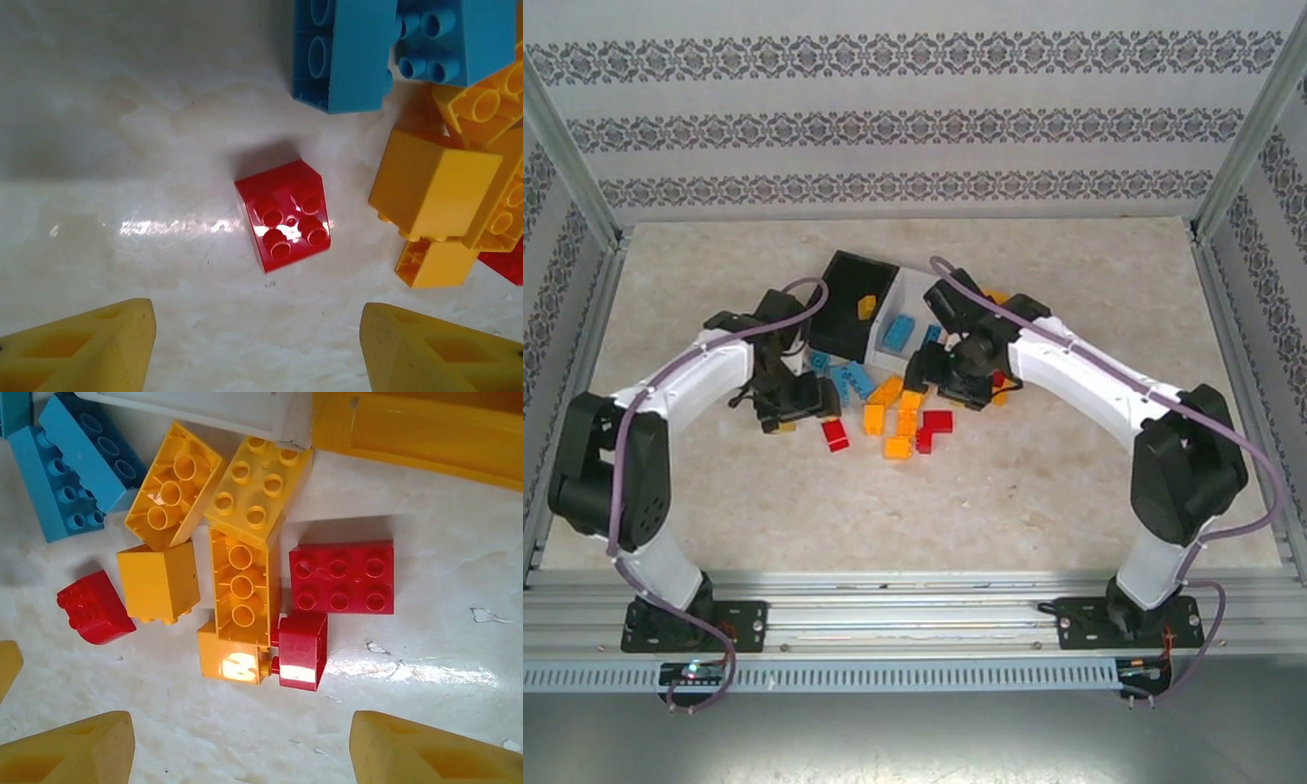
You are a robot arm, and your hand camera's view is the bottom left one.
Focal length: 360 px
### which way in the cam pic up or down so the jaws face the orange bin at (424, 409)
Up, as the camera sees it.

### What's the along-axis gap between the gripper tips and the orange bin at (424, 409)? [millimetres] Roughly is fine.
It's 62 mm.

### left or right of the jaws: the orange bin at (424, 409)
My answer: right.

